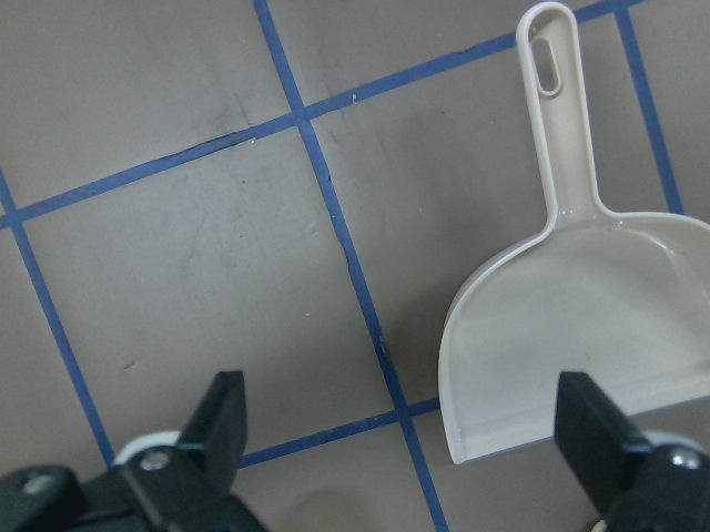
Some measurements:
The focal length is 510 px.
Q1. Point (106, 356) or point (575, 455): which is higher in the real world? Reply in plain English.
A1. It's point (575, 455).

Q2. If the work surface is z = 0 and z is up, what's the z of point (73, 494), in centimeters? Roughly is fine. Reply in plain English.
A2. It's 30 centimeters up.

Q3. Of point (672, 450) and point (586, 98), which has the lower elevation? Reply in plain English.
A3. It's point (586, 98).

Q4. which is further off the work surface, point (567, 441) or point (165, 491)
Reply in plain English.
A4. It's point (165, 491).

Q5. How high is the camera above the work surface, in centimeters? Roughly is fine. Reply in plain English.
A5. It's 38 centimeters up.

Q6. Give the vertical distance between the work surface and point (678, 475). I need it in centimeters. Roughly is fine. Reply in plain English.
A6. Its height is 29 centimeters.

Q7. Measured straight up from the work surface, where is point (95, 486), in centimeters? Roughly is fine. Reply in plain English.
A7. It's 29 centimeters up.

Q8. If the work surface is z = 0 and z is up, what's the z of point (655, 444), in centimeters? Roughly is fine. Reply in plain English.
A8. Its height is 28 centimeters.

